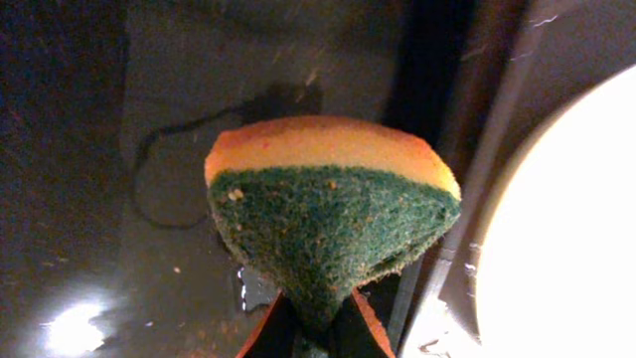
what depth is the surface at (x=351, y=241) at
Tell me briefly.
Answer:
Maybe 7.2 cm.
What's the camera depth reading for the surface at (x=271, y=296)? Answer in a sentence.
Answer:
It's roughly 14.6 cm from the lens.
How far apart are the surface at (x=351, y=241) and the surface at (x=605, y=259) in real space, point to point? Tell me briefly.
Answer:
Roughly 16.2 cm in a straight line.
